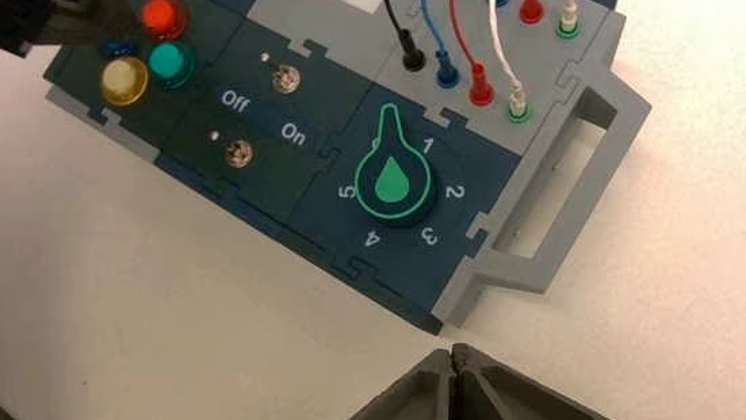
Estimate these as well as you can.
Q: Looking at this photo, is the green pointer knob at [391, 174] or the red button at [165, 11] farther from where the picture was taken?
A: the red button
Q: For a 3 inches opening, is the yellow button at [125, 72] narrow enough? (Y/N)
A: Y
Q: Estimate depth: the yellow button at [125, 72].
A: 14.2 inches
